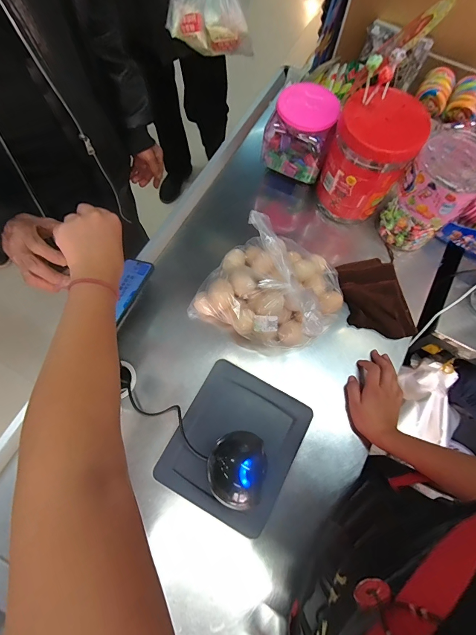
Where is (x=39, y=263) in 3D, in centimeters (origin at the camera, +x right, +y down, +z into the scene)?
(-28.7, -7.8, 46.2)

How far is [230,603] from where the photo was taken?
1.584ft

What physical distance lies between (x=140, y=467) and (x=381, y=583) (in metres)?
0.402

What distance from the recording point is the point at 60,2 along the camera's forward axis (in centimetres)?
45.4

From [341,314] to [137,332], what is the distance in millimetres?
400

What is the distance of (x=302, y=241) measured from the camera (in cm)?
82.7

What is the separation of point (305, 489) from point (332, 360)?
22.8 cm

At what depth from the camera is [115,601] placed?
160 mm

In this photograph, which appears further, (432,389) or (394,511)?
(432,389)

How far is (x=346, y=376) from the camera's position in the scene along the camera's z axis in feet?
1.956

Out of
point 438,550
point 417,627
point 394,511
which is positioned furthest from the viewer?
point 394,511

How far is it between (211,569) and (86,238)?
1.708 feet

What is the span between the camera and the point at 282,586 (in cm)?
49.0

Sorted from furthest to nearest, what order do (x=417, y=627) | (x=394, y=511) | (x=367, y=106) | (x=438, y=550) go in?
(x=367, y=106) → (x=394, y=511) → (x=438, y=550) → (x=417, y=627)

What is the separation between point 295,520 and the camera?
52.3 cm

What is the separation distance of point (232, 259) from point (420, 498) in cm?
47.4

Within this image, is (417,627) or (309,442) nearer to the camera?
(417,627)

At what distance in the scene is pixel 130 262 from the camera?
60.8cm

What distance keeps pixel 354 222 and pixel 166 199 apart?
1.280m

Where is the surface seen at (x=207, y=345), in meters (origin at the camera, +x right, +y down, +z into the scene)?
(-0.061, 0.054, 0.626)

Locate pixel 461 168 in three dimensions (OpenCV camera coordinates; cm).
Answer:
(41.9, -27.8, 59.7)

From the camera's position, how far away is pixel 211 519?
520mm

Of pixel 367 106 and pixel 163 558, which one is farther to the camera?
pixel 367 106
